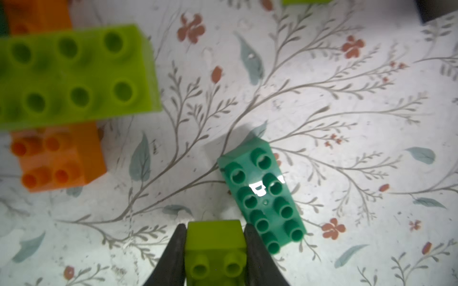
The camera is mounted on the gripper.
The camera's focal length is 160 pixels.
Q1. What lateral offset do the fingertips have to make up to be aligned with the green brick located at x=262, y=198?
A1. Right: 2.6 centimeters.

Q2. So how far away from us is the lime brick located at x=214, y=243 in this picture?
A2. 7.5 centimeters.

Q3. How much further along its pointing direction must the tool tip go to reach the level of the green brick located at x=262, y=198?
A3. 0.7 centimeters.

Q4. Up or down relative to the camera picture to get the arm pointing at the green brick located at x=262, y=198?
A4. Up.

